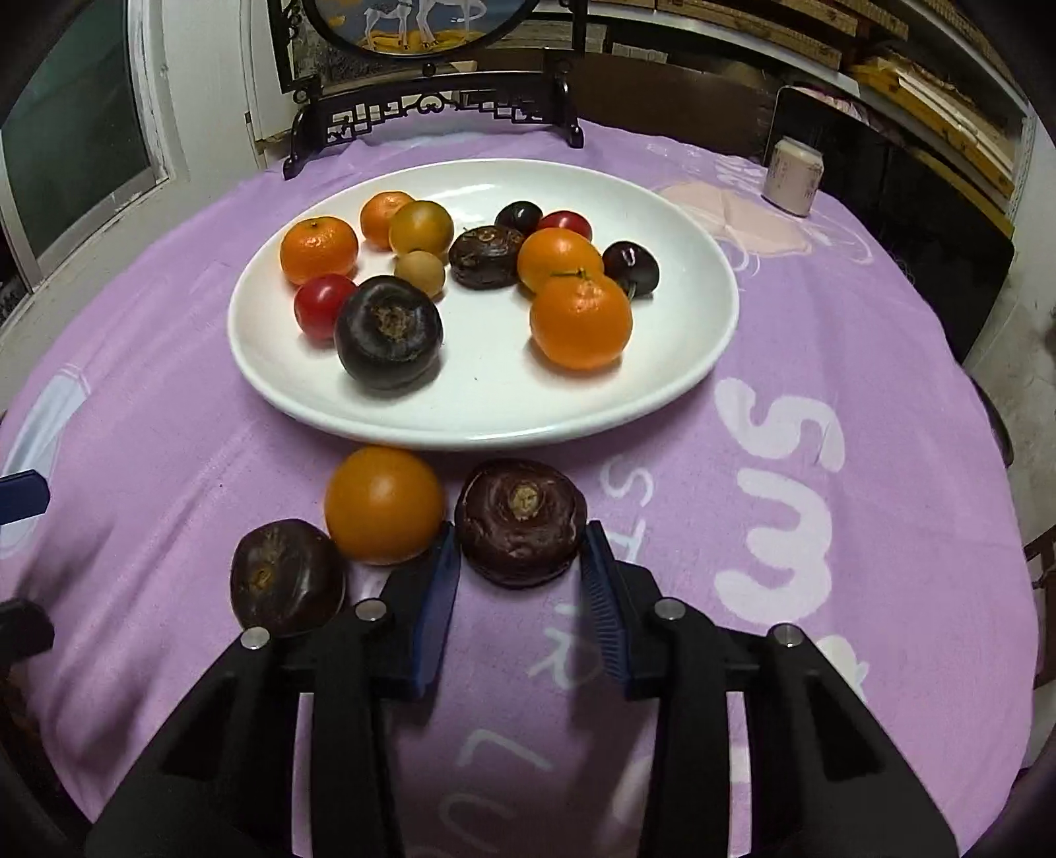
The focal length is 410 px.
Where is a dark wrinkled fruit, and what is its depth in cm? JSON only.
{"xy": [519, 511], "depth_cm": 11.5}
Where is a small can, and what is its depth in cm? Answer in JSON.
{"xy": [793, 177], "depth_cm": 31.1}
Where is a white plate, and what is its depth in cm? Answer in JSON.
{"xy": [489, 395], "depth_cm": 15.5}
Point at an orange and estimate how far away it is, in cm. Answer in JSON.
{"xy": [317, 245], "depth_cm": 17.5}
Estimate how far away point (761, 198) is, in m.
0.36
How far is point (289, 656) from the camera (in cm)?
6.5
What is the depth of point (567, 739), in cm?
9.0
